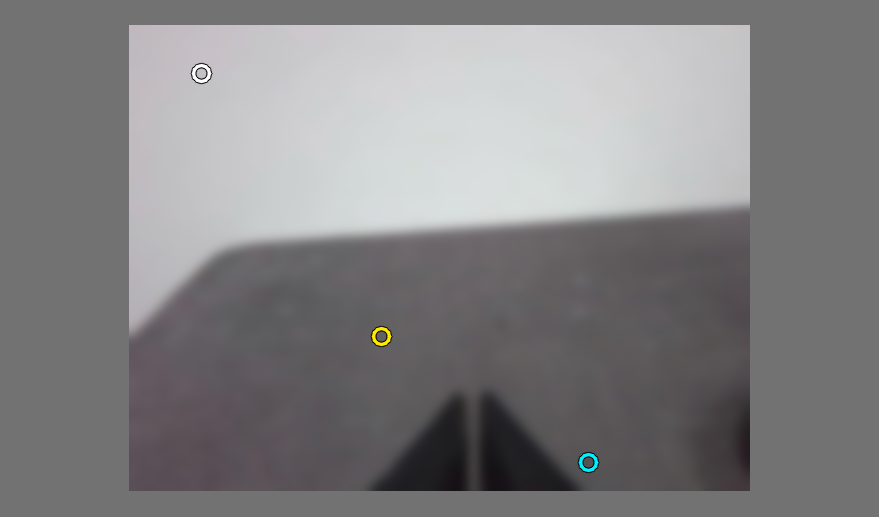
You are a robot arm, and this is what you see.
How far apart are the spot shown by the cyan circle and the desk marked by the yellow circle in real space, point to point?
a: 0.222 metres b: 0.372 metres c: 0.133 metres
a: 0.222 metres
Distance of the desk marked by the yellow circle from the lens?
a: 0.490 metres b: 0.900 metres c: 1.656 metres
a: 0.490 metres
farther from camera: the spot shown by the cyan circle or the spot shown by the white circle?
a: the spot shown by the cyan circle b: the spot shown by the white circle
b: the spot shown by the white circle
